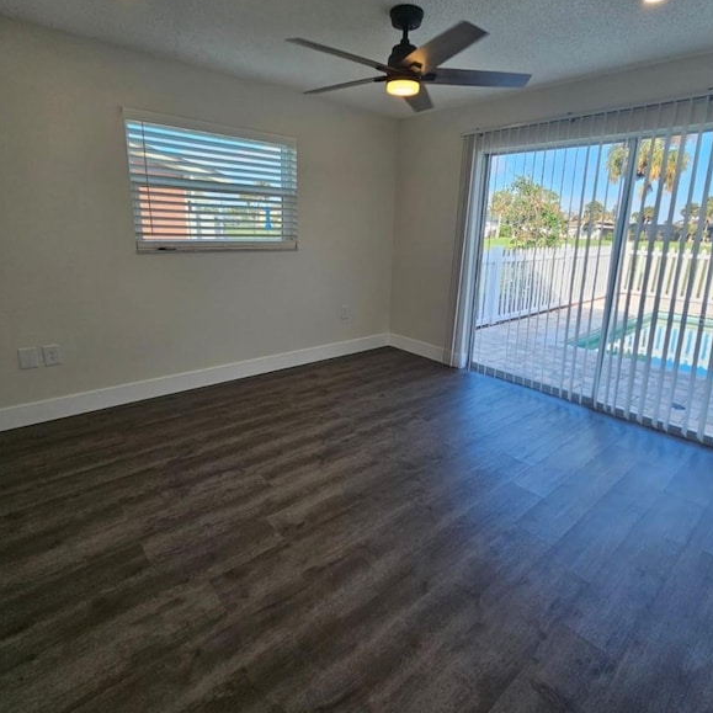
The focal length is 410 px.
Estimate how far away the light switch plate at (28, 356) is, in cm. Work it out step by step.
Endpoints: (17, 358), (40, 358)
True size ≈ 15.1 cm
Size in the image = 40 − 17 = 23 px
Distance = focal length × true size ÷ size in the image = 410 × 15.1 ÷ 23 = 269.2 cm
